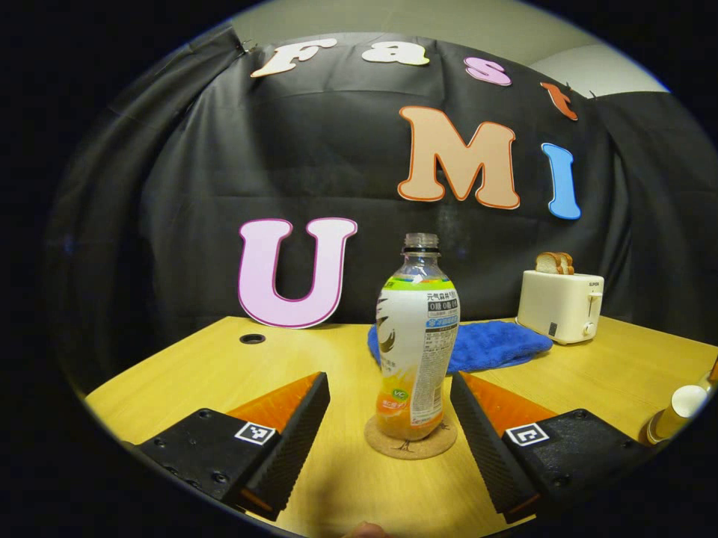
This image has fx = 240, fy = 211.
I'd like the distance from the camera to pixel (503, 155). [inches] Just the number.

21.3

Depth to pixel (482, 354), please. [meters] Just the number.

0.351

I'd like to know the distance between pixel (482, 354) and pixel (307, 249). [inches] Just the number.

19.2

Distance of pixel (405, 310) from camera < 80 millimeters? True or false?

False.

